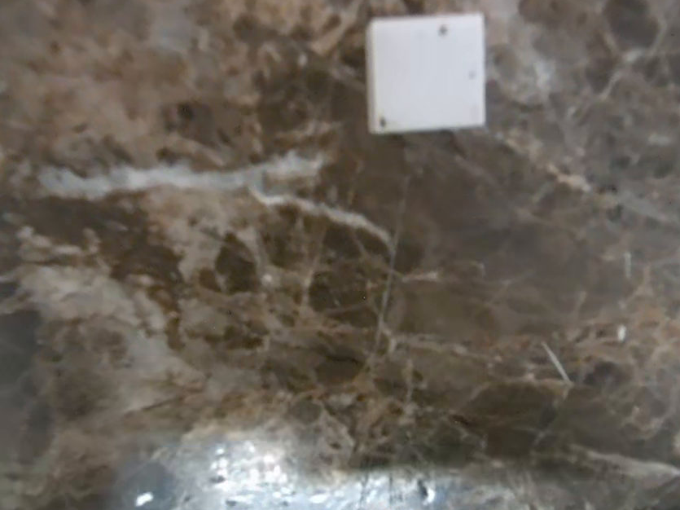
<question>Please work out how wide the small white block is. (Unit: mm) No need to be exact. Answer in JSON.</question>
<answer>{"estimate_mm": 18}</answer>
